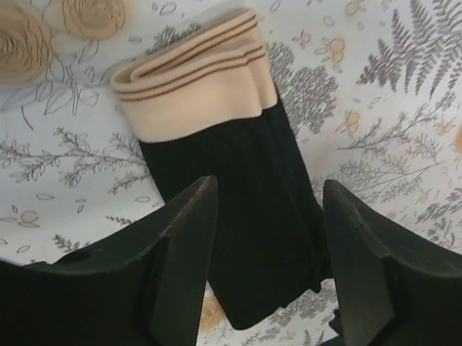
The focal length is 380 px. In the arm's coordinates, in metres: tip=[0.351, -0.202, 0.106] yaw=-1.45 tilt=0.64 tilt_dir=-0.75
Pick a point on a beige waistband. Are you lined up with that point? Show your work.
Beige waistband: pixel (209, 80)
Spot straight below the gripper: (203, 118)
Error right in the picture ≈ 0.004 m
Error up in the picture ≈ 0.022 m
Picture right, in the arm's axes = (cos(yaw), sin(yaw)) = (cos(-1.45), sin(-1.45)) = (0.121, -0.993)
Picture up, in the arm's axes = (-sin(yaw), cos(yaw)) = (0.993, 0.121)
Move = error right × picture right + error up × picture up = 0.004 × (0.121, -0.993) + 0.022 × (0.993, 0.121) = (0.022, -0.001) m
Goal = tip + move = (0.351, -0.202) + (0.022, -0.001) = (0.373, -0.203) m
Distance to move = √(0.022² + (-0.001)²) = 0.022 m
Lined up (within 0.02 m)? 0.022 ≥ 0.02, so no
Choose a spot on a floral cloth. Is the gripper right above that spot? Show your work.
Floral cloth: pixel (427, 26)
Spot straight below the gripper: (203, 118)
Error right in the picture ≈ 0.175 m
Error up in the picture ≈ 0.030 m
Picture right, in the arm's axes = (cos(yaw), sin(yaw)) = (cos(-1.45), sin(-1.45)) = (0.121, -0.993)
Picture up, in the arm's axes = (-sin(yaw), cos(yaw)) = (0.993, 0.121)
Move = error right × picture right + error up × picture up = 0.175 × (0.121, -0.993) + 0.030 × (0.993, 0.121) = (0.051, -0.170) m
Goal = tip + move = (0.351, -0.202) + (0.051, -0.170) = (0.402, -0.372) m
Distance to move = √(0.051² + (-0.170)²) = 0.177 m
Lined up (within 0.02 m)? 0.177 ≥ 0.02, so no
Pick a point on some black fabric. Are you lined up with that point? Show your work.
Black fabric: pixel (271, 251)
Spot straight below the gripper: (203, 118)
Error right in the picture ≈ 0.046 m
Error up in the picture ≈ -0.124 m
Picture right, in the arm's axes = (cos(yaw), sin(yaw)) = (cos(-1.45), sin(-1.45)) = (0.121, -0.993)
Picture up, in the arm's axes = (-sin(yaw), cos(yaw)) = (0.993, 0.121)
Move = error right × picture right + error up × picture up = 0.046 × (0.121, -0.993) + (-0.124) × (0.993, 0.121) = (-0.118, -0.061) m
Goal = tip + move = (0.351, -0.202) + (-0.118, -0.061) = (0.233, -0.263) m
Distance to move = √((-0.118)² + (-0.061)²) = 0.133 m
Lined up (within 0.02 m)? 0.133 ≥ 0.02, so no
